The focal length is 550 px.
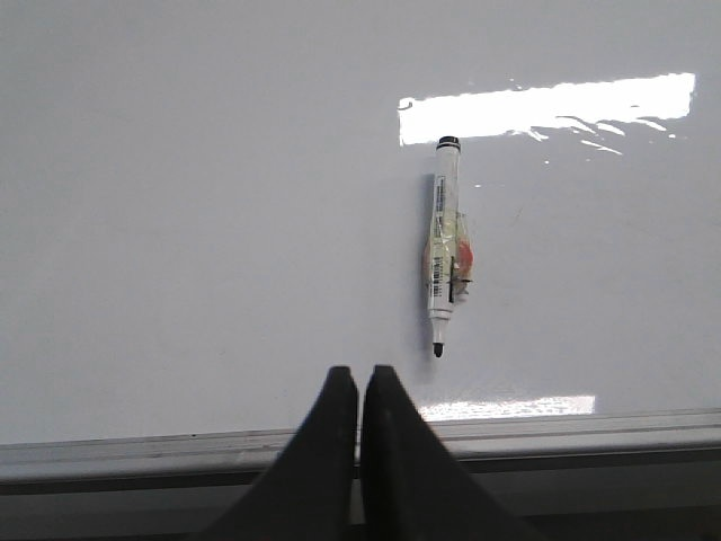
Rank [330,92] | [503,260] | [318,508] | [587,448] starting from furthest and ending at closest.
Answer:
[330,92], [503,260], [587,448], [318,508]

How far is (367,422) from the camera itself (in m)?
0.10

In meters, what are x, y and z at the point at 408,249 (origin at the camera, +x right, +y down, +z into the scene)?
(0.030, 0.001, 0.353)

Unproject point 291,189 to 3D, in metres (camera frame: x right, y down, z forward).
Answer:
(-0.046, -0.038, 0.366)

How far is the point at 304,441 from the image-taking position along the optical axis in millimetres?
84

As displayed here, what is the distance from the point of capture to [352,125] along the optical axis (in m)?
0.38

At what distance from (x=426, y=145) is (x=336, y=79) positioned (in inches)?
3.20

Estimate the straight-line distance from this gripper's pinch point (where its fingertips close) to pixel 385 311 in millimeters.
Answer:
224

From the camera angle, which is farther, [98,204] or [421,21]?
[421,21]

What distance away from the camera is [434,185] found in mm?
347

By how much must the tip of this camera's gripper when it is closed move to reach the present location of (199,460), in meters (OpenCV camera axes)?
(-0.088, 0.084, 0.191)

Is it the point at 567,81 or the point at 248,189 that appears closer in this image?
the point at 248,189

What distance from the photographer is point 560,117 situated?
0.38m

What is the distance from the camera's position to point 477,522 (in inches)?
2.55

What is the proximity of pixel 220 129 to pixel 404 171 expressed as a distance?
0.426ft

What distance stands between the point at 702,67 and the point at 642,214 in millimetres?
128

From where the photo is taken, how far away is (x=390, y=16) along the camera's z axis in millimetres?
411

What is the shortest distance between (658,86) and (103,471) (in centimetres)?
42.7

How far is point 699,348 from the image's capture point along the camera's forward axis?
33.2 centimetres

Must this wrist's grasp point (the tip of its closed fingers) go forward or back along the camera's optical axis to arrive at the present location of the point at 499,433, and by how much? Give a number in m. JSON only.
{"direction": "forward", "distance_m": 0.200}

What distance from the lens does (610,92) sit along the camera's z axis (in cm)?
38.9

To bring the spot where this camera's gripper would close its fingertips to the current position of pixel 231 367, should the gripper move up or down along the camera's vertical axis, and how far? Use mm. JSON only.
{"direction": "down", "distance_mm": 37}

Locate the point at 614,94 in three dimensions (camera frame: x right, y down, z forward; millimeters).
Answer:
(176, -107, 389)

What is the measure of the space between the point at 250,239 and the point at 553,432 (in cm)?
21.3

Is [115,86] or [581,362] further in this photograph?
[115,86]

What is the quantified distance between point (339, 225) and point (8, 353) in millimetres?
210

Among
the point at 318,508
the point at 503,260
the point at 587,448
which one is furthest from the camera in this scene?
the point at 503,260
